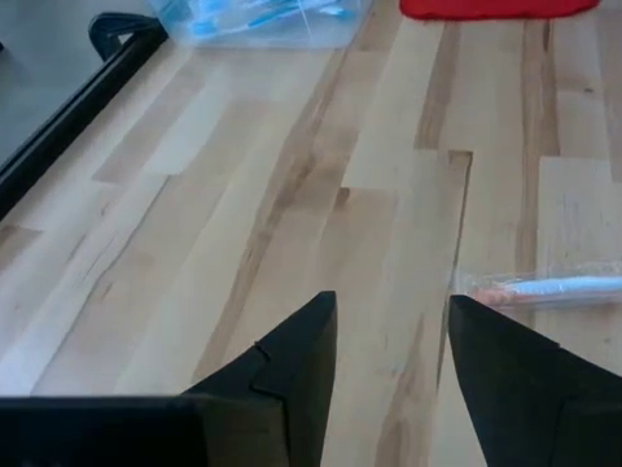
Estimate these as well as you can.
<question>Are the gripper fingertips closer than 20 cm to the toothbrush at pixel (x=568, y=289)?</question>
<answer>Yes</answer>
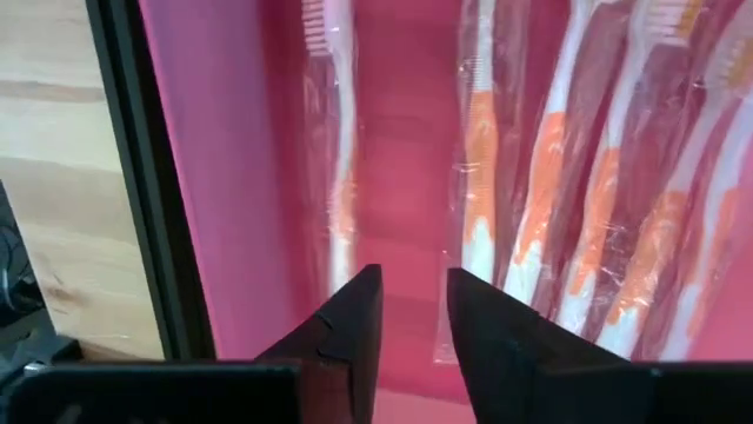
<question>Are the gripper fingertips closer than 3 cm to the pale toothbrush at pixel (x=482, y=134)?</question>
<answer>No</answer>
